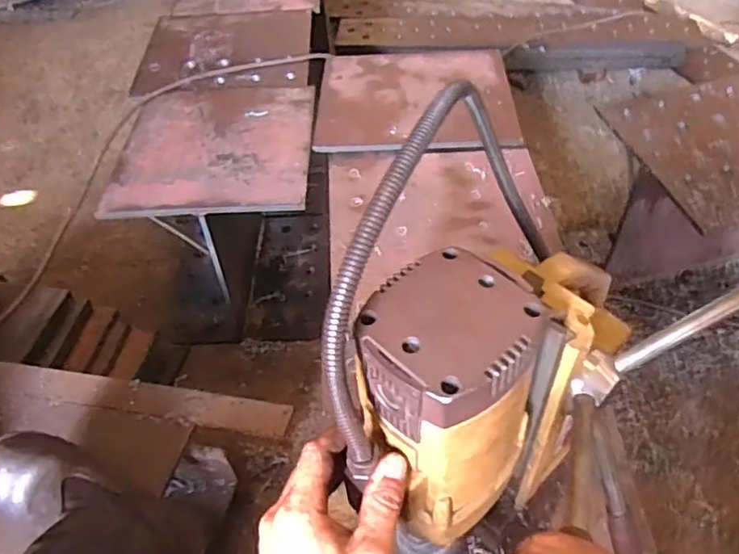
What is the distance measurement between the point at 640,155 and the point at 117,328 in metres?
1.09

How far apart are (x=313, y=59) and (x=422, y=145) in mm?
1292

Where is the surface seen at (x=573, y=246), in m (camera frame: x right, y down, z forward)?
(0.526, -0.078, 1.575)

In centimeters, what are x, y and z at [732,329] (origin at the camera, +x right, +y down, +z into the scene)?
(81.3, 11.7, 136.5)

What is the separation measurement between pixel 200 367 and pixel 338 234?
1.807 feet

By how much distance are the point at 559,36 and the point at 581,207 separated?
751 millimetres

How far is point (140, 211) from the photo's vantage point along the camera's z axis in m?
1.14

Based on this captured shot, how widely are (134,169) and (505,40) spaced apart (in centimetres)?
143.1

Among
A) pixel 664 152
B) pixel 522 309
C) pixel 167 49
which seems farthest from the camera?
pixel 167 49

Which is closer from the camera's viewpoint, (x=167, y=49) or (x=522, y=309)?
(x=522, y=309)

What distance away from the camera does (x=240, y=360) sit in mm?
1420

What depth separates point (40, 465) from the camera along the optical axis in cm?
70.8

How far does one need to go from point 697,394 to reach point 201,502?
0.99 meters

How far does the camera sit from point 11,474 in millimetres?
707

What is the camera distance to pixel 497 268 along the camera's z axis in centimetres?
38.7

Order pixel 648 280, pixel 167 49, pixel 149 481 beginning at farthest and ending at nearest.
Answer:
pixel 167 49 → pixel 648 280 → pixel 149 481

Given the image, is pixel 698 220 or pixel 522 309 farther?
pixel 698 220

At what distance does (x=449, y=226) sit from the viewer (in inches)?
41.92

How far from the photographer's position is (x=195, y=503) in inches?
41.70

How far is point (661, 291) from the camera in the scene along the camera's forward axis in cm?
140.1

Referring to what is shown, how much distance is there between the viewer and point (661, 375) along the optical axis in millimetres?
1294

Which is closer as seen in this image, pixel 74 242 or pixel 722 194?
pixel 722 194

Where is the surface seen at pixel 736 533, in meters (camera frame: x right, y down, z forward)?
(0.641, 0.447, 1.061)
